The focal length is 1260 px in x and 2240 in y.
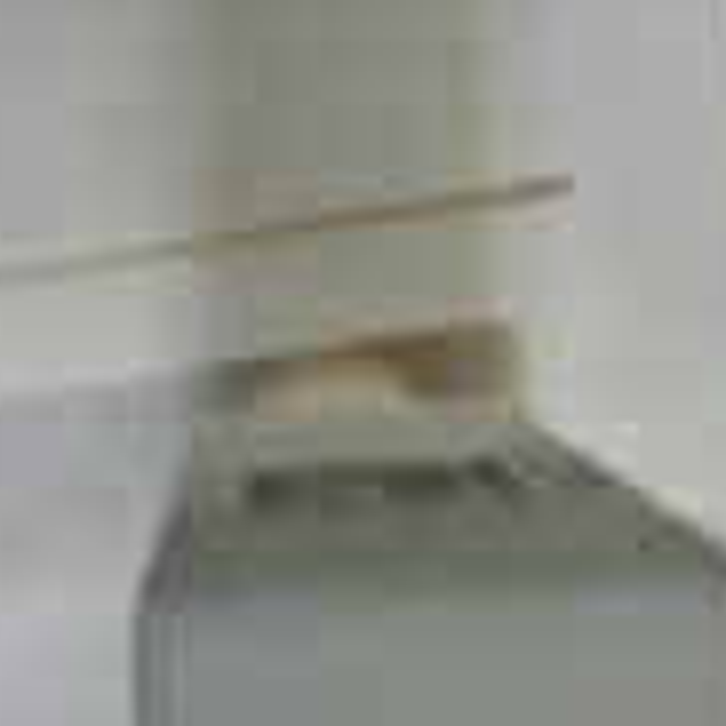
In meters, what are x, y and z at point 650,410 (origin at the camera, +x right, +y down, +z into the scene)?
(0.030, 0.003, 0.131)

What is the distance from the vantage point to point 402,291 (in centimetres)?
12.9

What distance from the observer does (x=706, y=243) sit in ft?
0.43

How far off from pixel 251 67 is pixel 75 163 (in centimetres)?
1.8

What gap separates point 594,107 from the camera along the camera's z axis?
0.425ft

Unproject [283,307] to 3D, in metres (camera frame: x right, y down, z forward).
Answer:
(-0.008, -0.003, 0.128)

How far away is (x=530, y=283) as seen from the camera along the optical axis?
13.0cm

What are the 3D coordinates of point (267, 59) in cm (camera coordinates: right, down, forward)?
(-1.0, -1.7, 12.6)

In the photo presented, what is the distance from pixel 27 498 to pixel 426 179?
0.179 ft

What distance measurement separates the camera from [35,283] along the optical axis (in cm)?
12.6

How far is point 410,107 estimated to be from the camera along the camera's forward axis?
12.8 cm

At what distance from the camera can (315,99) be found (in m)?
0.13

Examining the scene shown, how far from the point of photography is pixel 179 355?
0.13 metres

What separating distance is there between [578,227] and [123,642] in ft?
0.20

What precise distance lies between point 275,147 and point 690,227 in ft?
0.14

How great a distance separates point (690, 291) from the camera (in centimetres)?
13.1
